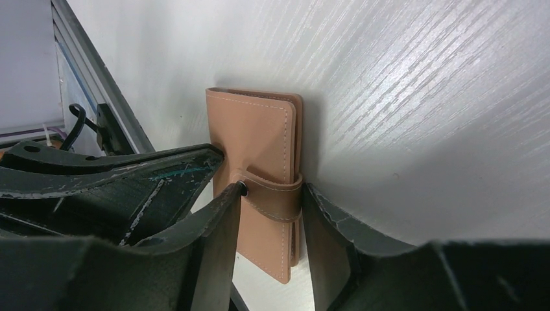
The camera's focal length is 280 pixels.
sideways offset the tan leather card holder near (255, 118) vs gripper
Left: 8 mm

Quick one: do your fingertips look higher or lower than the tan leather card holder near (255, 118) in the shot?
Lower

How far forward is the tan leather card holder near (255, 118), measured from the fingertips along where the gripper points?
24 mm

